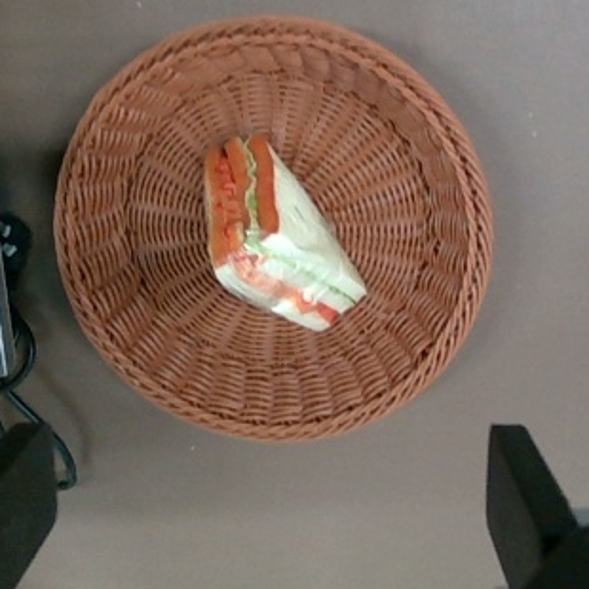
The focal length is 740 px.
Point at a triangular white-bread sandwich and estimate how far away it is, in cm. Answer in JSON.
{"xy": [280, 234], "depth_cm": 41.0}
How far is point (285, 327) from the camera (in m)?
0.55
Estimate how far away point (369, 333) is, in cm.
54.3
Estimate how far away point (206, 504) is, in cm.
59.8
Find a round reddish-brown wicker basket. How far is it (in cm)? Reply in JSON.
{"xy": [156, 282], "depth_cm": 54.6}
